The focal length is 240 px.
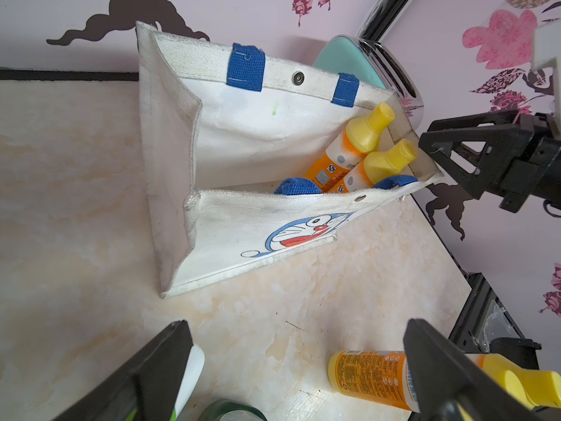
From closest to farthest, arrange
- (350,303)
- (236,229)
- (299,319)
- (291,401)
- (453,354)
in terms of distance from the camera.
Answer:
1. (453,354)
2. (236,229)
3. (291,401)
4. (299,319)
5. (350,303)

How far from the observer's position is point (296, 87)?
0.879 ft

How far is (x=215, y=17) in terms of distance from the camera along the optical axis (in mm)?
460

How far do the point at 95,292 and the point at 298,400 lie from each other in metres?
0.294

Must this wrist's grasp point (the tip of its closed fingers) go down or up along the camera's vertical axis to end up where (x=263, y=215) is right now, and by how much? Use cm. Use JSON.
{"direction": "up", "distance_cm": 4.4}

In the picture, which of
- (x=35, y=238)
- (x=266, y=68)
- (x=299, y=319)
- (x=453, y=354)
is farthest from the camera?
(x=299, y=319)

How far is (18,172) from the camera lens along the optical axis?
0.306 m

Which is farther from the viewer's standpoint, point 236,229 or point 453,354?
point 236,229

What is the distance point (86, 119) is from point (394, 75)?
56.7cm

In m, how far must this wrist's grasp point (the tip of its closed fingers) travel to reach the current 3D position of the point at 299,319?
0.311

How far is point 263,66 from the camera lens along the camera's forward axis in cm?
23.2

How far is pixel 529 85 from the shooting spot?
19.28 inches

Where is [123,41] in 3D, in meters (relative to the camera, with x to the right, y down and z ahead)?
(-0.271, -0.273, 0.415)

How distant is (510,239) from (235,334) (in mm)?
740

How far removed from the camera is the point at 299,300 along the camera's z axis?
397mm

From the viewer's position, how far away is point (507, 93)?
521mm

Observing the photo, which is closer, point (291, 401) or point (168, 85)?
point (168, 85)

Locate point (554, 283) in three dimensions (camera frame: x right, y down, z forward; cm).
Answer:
(69.8, 17.6, 55.8)

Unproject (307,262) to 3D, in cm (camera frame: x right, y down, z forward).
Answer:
(5.2, 8.9, 43.4)

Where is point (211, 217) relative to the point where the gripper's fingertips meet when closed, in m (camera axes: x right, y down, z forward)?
(-0.054, -0.043, 0.071)

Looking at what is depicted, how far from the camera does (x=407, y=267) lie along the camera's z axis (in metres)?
0.547

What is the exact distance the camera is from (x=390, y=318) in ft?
1.528

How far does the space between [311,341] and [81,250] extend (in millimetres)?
336

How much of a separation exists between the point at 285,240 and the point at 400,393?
0.200 meters

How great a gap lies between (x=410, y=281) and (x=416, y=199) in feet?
1.091

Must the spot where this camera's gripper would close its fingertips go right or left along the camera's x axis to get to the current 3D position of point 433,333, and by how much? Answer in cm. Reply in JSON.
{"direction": "right", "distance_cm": 4.6}

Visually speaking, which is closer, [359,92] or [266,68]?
[266,68]
